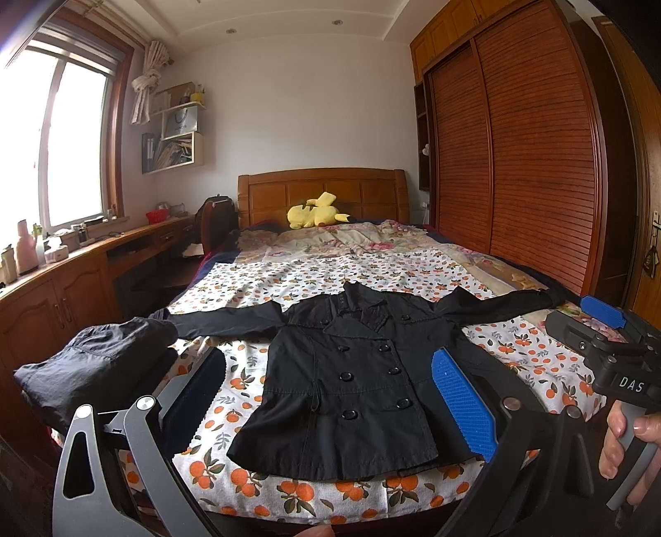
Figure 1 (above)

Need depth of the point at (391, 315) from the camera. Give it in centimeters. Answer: 69.0 centimetres
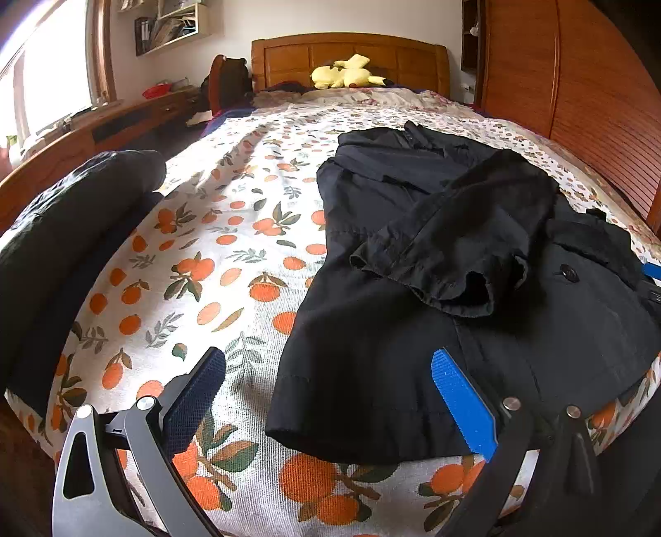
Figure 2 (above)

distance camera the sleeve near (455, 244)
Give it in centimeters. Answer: 17.9 centimetres
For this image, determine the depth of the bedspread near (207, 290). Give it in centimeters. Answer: 17.8 centimetres
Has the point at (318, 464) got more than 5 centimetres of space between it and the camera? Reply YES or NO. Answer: YES
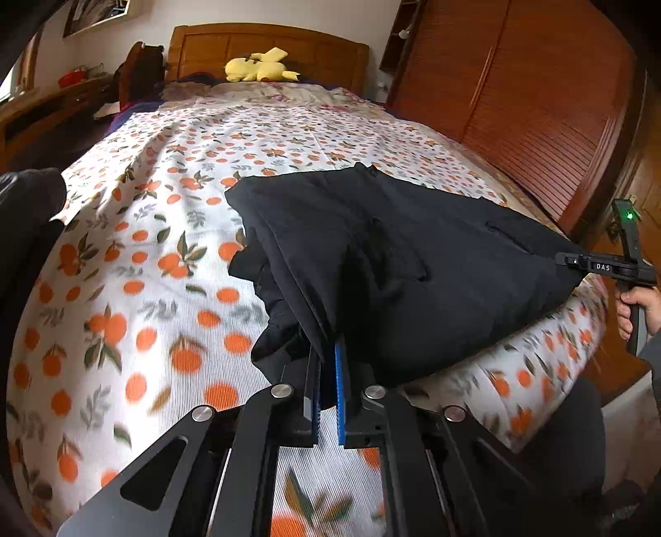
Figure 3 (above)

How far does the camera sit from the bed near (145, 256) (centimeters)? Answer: 20.9 centimetres
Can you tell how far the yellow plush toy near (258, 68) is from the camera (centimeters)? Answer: 112.5 centimetres
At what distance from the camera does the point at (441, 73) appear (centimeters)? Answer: 101.2 centimetres
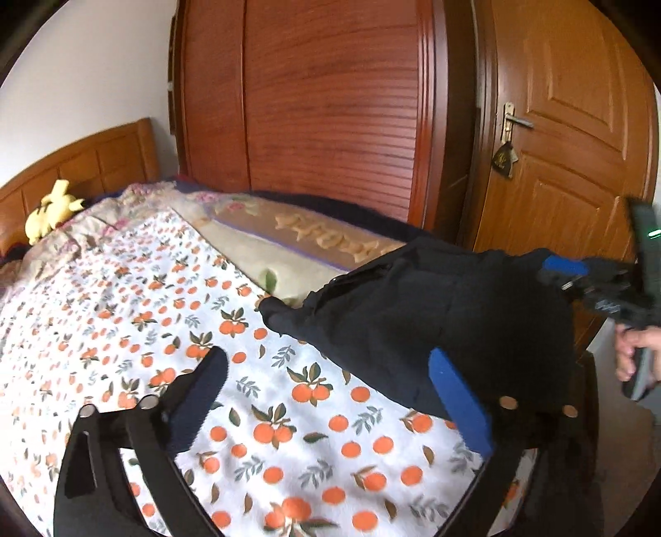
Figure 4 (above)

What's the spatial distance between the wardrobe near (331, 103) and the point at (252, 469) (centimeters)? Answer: 75.9 centimetres
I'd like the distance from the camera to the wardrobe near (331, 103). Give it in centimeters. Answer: 56.5 centimetres
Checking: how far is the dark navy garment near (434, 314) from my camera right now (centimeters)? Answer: 24.1 centimetres
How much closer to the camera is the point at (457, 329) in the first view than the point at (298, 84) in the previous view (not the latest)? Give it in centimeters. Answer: 63.4 centimetres
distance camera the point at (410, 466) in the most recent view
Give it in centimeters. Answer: 17.4 centimetres
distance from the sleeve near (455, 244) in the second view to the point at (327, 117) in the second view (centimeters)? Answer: 74.9 centimetres
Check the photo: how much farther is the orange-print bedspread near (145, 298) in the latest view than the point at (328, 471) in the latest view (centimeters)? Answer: 23.0 centimetres
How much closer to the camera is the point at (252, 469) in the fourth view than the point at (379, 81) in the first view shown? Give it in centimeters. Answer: 162.9 centimetres
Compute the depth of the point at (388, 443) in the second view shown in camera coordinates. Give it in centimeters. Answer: 8.7 centimetres
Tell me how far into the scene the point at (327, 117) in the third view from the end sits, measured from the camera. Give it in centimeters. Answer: 72.3 centimetres
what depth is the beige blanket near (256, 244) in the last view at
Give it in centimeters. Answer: 50.2 centimetres
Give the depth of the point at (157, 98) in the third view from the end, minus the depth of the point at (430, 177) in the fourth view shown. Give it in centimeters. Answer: 43.6 centimetres
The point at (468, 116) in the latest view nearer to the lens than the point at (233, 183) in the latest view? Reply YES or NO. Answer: YES
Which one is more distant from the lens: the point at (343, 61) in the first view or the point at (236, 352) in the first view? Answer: the point at (343, 61) in the first view
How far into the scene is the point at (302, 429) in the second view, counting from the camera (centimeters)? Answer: 7.7 centimetres
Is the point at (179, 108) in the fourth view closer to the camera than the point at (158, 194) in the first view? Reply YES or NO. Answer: YES
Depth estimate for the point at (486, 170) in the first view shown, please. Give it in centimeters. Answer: 112.8 centimetres
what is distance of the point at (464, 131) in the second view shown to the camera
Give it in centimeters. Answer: 64.7 centimetres
